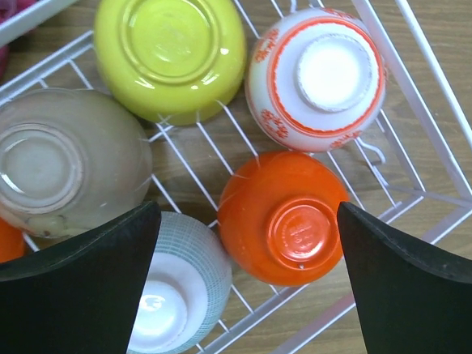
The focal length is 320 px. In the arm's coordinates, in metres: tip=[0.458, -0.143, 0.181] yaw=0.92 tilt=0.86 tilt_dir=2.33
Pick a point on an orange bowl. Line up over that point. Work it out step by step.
Orange bowl: at (279, 202)
Where the gripper would land: (230, 189)
Gap right in the picture ≈ 0.031 m
Gap up in the picture ≈ -0.006 m
Picture right, in the arm's axes = (cos(yaw), sin(yaw)) = (cos(0.92), sin(0.92)) = (0.606, 0.796)
Picture up, in the arm's axes = (-sin(yaw), cos(yaw)) = (-0.796, 0.606)
Move = gap right · picture right + gap up · picture up = 0.031 · (0.606, 0.796) + (-0.006) · (-0.796, 0.606) = (0.024, 0.021) m
Target = tip + move = (0.458, -0.143) + (0.024, 0.021) = (0.482, -0.122) m
Length of the move = √(0.024² + 0.021²) = 0.032 m
Lined up before the move (within 0.02 m)? 0.032 ≥ 0.02, so no
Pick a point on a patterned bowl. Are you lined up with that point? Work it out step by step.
Patterned bowl: at (186, 292)
Where the gripper would land: (230, 189)
Gap right in the picture ≈ -0.032 m
Gap up in the picture ≈ -0.066 m
Picture right, in the arm's axes = (cos(yaw), sin(yaw)) = (cos(0.92), sin(0.92)) = (0.606, 0.796)
Picture up, in the arm's axes = (-sin(yaw), cos(yaw)) = (-0.796, 0.606)
Move = gap right · picture right + gap up · picture up = -0.032 · (0.606, 0.796) + (-0.066) · (-0.796, 0.606) = (0.033, -0.065) m
Target = tip + move = (0.458, -0.143) + (0.033, -0.065) = (0.491, -0.208) m
Length of the move = √(0.033² + (-0.065)²) = 0.073 m
Lined up (within 0.02 m)? 0.073 ≥ 0.02, so no
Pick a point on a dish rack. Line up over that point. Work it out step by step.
Dish rack: at (465, 203)
Where the gripper would land: (230, 189)
Gap right in the picture ≈ 0.168 m
Gap up in the picture ≈ -0.009 m
Picture right, in the arm's axes = (cos(yaw), sin(yaw)) = (cos(0.92), sin(0.92)) = (0.606, 0.796)
Picture up, in the arm's axes = (-sin(yaw), cos(yaw)) = (-0.796, 0.606)
Move = gap right · picture right + gap up · picture up = 0.168 · (0.606, 0.796) + (-0.009) · (-0.796, 0.606) = (0.109, 0.128) m
Target = tip + move = (0.458, -0.143) + (0.109, 0.128) = (0.567, -0.015) m
Length of the move = √(0.109² + 0.128²) = 0.168 m
Lined up before the move (within 0.02 m)? 0.168 ≥ 0.02, so no
